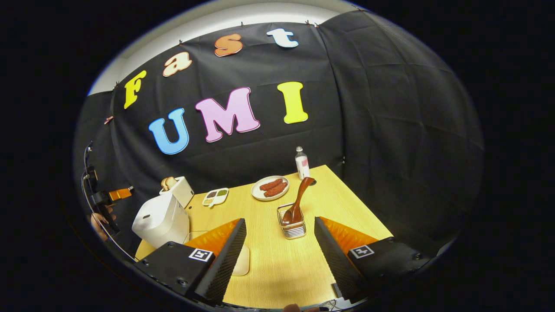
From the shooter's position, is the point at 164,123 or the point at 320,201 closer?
the point at 320,201

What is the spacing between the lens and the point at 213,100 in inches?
27.78

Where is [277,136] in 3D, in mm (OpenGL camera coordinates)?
(-2, 162, -852)

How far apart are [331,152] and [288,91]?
560 mm

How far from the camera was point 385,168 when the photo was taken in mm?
653

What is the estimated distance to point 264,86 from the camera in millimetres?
741

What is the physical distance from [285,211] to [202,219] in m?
0.429

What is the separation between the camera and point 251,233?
431mm

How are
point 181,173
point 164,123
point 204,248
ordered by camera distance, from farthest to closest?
point 181,173
point 164,123
point 204,248

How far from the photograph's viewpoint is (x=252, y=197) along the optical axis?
0.669 m

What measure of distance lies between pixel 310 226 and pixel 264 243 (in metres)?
0.167

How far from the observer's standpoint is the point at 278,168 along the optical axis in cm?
91.7

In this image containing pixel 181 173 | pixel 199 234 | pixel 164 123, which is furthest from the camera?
pixel 181 173

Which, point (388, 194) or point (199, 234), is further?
point (388, 194)

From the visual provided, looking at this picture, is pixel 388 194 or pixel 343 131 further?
pixel 343 131

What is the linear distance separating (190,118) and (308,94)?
2.532 ft

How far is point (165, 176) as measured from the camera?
761 millimetres

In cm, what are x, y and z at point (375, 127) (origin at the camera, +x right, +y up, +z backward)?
(58.3, 21.6, -66.1)

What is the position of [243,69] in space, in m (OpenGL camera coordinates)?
(-0.213, 0.642, -0.677)

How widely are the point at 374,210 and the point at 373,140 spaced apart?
559mm

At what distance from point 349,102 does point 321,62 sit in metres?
0.408

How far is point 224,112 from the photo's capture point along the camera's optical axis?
745 mm

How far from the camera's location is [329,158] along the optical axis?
0.968 m
